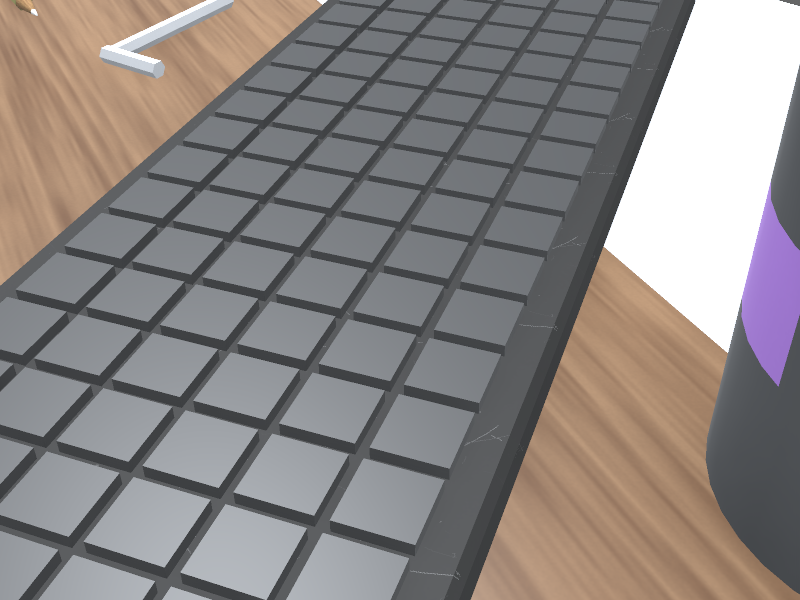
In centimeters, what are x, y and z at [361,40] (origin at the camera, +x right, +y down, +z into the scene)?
(-1.3, -8.8, 34.8)

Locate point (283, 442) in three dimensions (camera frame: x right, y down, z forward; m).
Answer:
(-0.022, 0.027, 0.196)

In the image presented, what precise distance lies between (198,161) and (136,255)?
0.04m

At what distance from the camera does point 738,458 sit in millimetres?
186

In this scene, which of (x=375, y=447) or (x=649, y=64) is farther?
(x=649, y=64)

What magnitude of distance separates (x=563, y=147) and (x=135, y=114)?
14.6 centimetres

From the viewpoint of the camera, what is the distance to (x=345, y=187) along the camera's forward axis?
271mm

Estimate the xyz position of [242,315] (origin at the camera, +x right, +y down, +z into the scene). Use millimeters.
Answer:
(-35, 3, 227)

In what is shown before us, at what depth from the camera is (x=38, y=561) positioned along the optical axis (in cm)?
17.3

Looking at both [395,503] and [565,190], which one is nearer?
[395,503]

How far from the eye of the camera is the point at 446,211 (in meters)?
0.26

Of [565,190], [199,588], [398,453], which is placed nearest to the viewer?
[199,588]

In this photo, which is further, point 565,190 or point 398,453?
point 565,190

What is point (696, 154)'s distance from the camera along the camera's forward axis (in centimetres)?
32.2

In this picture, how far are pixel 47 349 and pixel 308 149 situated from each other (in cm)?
10.2

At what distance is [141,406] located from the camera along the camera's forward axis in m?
0.20

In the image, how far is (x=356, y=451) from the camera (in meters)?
0.20

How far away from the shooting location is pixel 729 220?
0.955ft

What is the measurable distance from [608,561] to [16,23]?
1.069ft

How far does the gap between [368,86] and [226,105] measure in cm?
4.7

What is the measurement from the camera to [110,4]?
42.1 centimetres

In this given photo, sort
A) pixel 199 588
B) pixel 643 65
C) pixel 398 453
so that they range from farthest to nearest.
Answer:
pixel 643 65, pixel 398 453, pixel 199 588

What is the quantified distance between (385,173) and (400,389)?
0.08 metres
